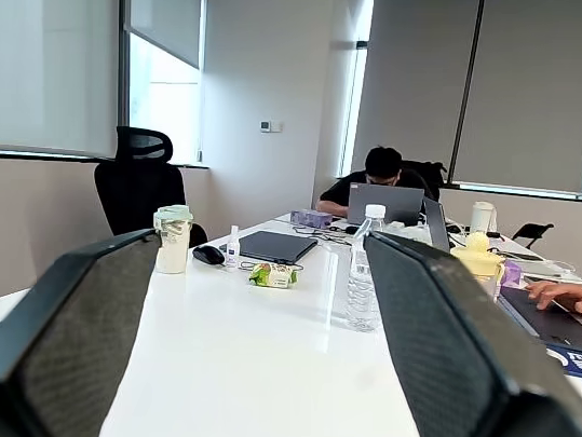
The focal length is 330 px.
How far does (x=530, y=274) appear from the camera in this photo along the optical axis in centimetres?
102.1

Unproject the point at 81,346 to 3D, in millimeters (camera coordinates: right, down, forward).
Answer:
(-40, 25, 60)

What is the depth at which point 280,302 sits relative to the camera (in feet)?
2.095

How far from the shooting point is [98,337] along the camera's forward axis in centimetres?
6.5

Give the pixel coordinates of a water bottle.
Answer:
(360, 283)

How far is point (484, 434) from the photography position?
52mm

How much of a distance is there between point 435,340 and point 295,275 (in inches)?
27.25

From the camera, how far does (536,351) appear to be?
5.4 cm

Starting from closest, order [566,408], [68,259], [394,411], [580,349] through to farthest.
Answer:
[566,408]
[68,259]
[394,411]
[580,349]

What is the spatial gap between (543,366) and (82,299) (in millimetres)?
79

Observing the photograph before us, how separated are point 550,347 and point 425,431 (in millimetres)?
653

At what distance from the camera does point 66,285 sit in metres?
0.059

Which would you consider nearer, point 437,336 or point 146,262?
point 437,336

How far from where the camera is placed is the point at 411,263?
0.073m

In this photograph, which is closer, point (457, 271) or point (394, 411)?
point (457, 271)

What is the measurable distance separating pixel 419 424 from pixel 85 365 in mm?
70

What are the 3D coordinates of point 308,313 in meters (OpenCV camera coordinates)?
(0.032, 0.178, 0.608)

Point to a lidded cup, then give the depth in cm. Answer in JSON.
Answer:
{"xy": [171, 239], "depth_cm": 69.8}

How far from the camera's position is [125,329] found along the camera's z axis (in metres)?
0.077
